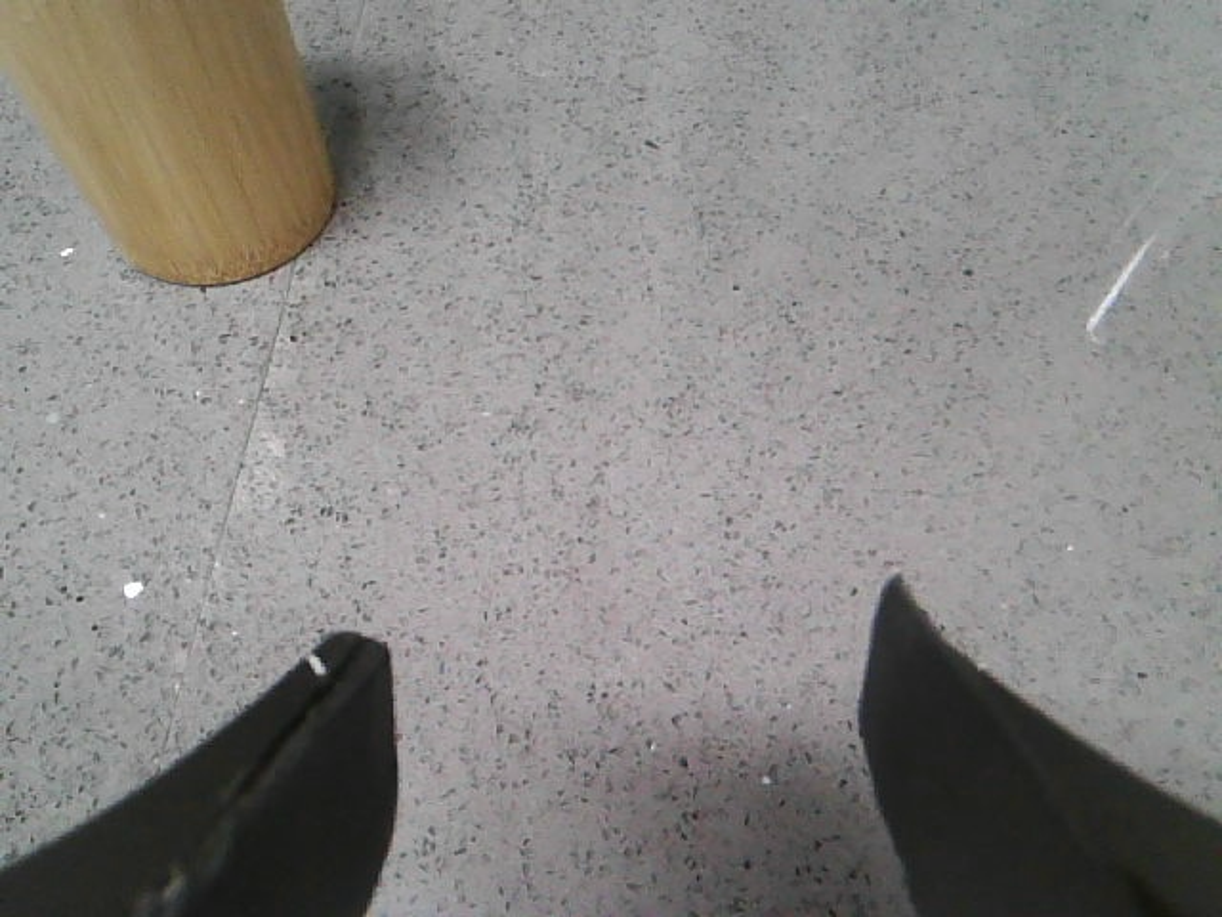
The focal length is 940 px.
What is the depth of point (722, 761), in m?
0.250
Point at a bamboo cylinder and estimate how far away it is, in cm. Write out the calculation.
Pixel: (172, 127)
Edges: (50, 143), (325, 143)
Apparent size = 325 − 50 = 275 px
Actual size ≈ 8.3 cm
Distance = focal length × actual size ÷ apparent size = 940 × 8.3 ÷ 275 = 28.4 cm
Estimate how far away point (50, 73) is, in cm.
24.6
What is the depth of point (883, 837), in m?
0.242
